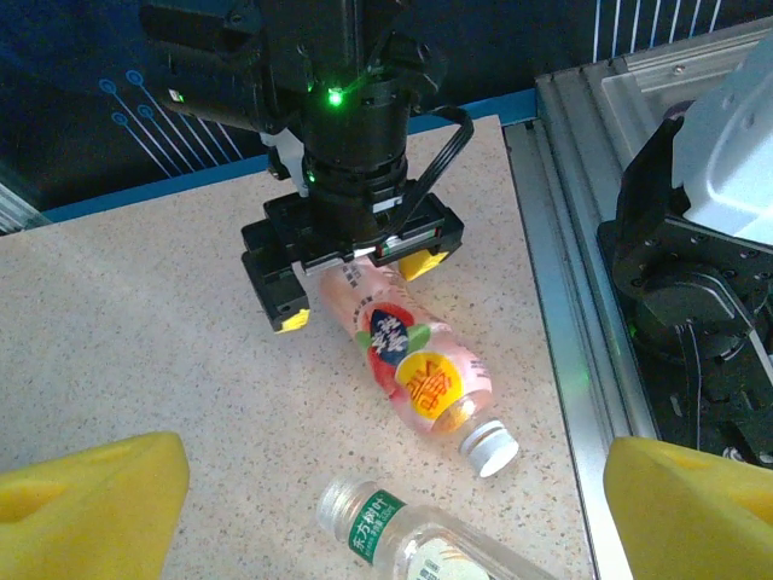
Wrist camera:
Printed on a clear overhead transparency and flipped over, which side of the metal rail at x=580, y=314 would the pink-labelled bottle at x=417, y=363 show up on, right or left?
Right.
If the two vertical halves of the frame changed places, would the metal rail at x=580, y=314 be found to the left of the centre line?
Yes.
